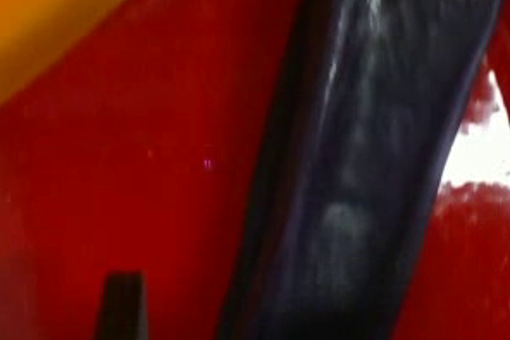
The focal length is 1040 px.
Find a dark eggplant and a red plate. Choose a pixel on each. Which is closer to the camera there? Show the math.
Dark eggplant: pixel (393, 106), depth ≈ 20.6 cm
Red plate: pixel (85, 194), depth ≈ 23.8 cm
Depths: 20.6 < 23.8
Closer: dark eggplant
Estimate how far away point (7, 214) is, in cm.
23.6
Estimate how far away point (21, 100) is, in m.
0.236
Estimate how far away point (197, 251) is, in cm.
24.0
